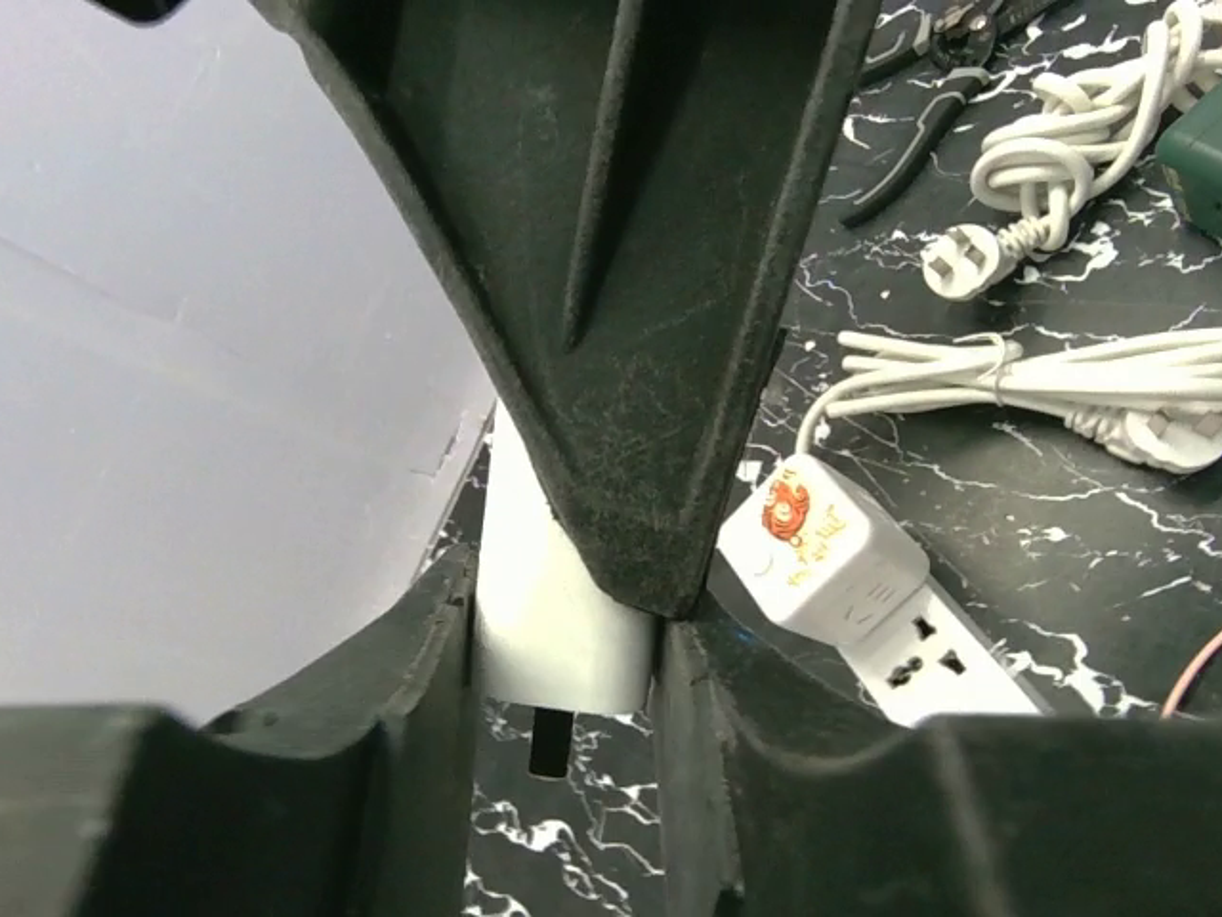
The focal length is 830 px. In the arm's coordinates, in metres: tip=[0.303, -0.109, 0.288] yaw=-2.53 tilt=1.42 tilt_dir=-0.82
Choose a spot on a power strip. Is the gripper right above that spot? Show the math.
Power strip: pixel (833, 568)
Where the gripper would land: (1026, 748)
Error right in the image ≈ -0.031 m
Error up in the image ≈ 0.059 m
Image right, in the arm's axes = (cos(yaw), sin(yaw)) = (cos(-2.53), sin(-2.53)) = (-0.819, -0.574)
Image up, in the arm's axes = (-sin(yaw), cos(yaw)) = (0.574, -0.819)
Move = error right × image right + error up × image up = -0.031 × (-0.819, -0.574) + 0.059 × (0.574, -0.819) = (0.059, -0.031) m
New position = tip + move = (0.303, -0.109) + (0.059, -0.031) = (0.362, -0.140) m
Distance to move = √(0.059² + (-0.031)²) = 0.067 m
Lined up (within 0.02 m)? 0.067 ≥ 0.02, so no
